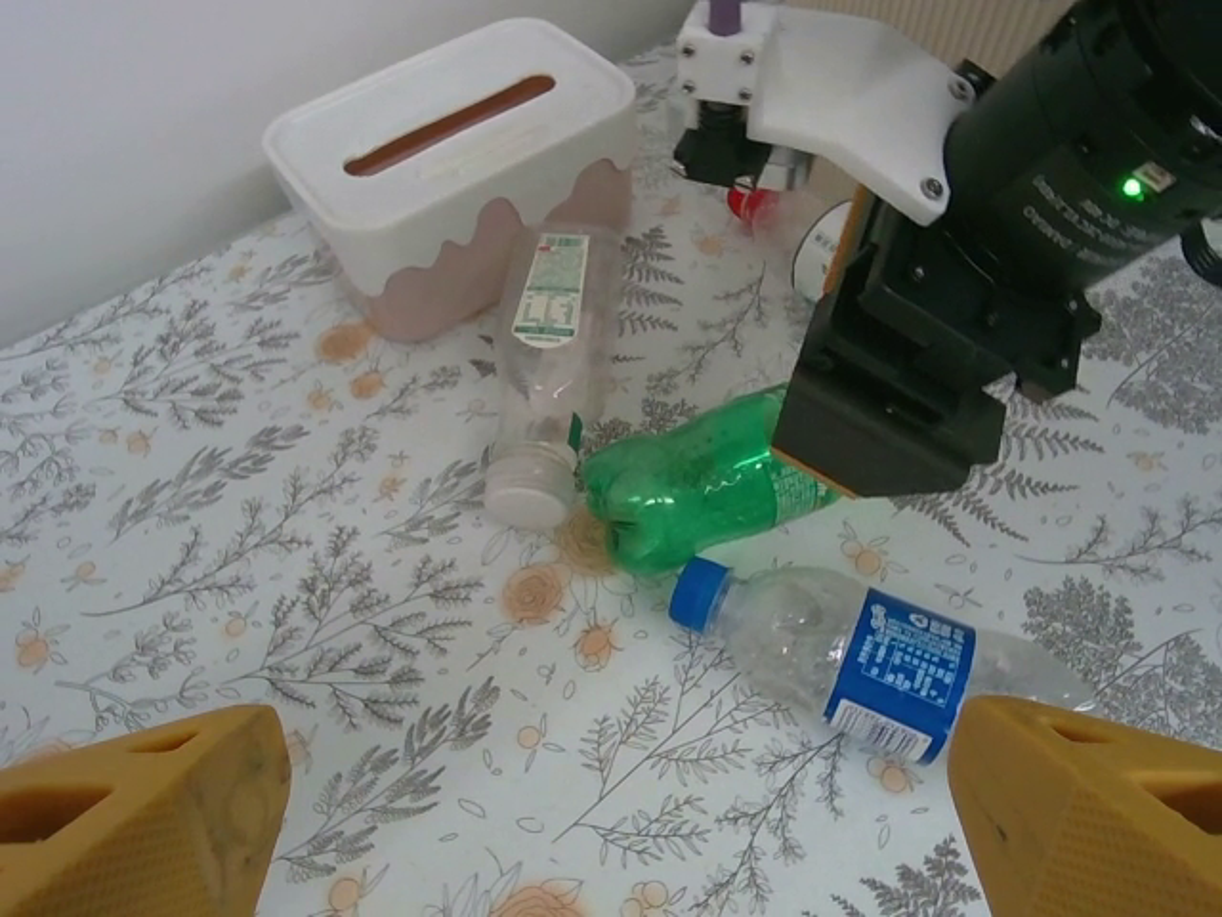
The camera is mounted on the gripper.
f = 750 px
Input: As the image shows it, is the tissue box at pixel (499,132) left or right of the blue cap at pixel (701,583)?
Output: Left.
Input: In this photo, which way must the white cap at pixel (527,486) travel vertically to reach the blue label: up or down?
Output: Down.
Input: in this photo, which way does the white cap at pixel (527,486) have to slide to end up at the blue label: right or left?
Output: Right.
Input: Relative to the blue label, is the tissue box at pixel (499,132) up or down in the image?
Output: Up.
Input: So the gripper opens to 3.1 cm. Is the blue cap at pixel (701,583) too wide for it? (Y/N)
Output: N.
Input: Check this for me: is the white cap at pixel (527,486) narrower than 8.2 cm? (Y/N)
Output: Y.
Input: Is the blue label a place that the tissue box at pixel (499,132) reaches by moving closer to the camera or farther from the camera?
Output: Closer.
